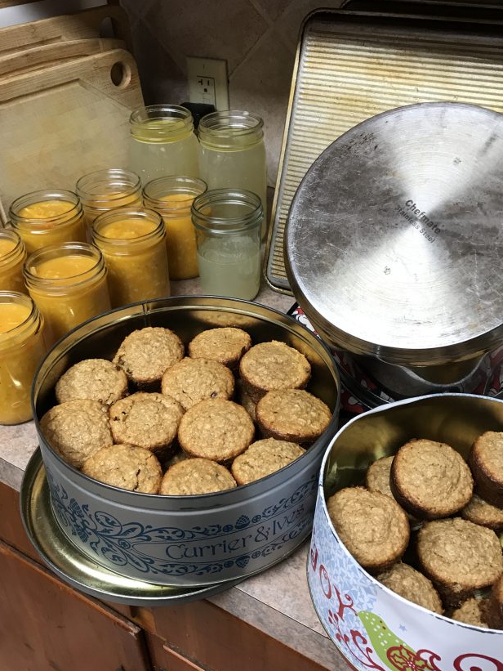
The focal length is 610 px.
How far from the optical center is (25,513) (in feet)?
2.30

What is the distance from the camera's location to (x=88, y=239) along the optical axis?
1023 millimetres

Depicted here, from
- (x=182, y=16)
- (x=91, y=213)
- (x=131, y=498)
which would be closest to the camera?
(x=131, y=498)

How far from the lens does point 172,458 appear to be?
0.74m

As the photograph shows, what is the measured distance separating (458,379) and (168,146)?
26.3 inches

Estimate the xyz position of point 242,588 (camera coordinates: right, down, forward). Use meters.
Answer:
(-0.01, 0.26, 0.63)

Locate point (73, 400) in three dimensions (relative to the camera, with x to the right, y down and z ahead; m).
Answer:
(-0.22, 0.08, 0.75)

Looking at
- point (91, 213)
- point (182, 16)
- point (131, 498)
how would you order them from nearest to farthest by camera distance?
1. point (131, 498)
2. point (91, 213)
3. point (182, 16)

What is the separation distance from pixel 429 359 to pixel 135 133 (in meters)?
0.72

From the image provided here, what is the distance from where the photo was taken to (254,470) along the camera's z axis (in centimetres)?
66

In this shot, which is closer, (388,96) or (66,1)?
(388,96)

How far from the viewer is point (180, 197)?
1037mm

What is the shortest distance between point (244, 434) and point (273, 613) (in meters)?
0.20

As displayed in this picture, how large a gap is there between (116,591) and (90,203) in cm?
61

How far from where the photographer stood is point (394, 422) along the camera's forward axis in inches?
25.9

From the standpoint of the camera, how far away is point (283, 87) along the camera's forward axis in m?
1.13

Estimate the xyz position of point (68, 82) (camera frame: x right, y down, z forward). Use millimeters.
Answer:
(-302, -415, 1016)

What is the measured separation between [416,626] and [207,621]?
1.04 feet

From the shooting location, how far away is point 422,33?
752mm

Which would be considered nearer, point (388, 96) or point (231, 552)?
point (231, 552)

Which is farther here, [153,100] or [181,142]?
[153,100]

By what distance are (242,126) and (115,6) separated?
313 millimetres

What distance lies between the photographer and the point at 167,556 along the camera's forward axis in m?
0.59
